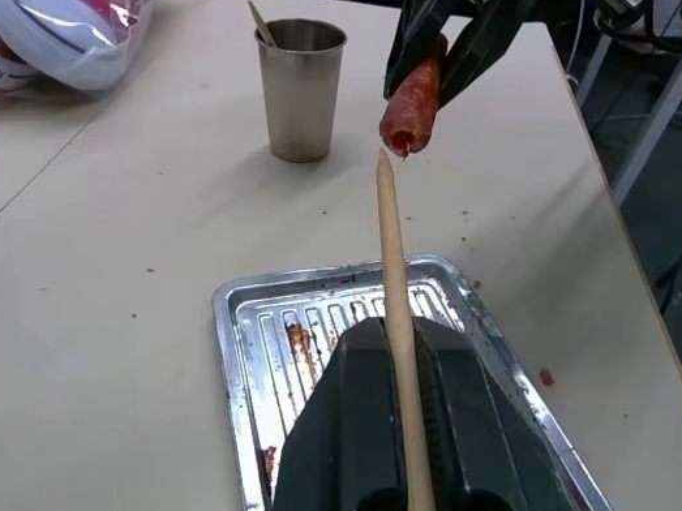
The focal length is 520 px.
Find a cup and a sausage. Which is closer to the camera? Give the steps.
Cup: pixel (301, 68), depth ≈ 34.0 cm
Sausage: pixel (417, 101), depth ≈ 16.7 cm
Comparison: 16.7 < 34.0
Closer to the camera: sausage
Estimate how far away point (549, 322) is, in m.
0.29
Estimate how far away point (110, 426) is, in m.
0.22
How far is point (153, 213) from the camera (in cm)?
32.8
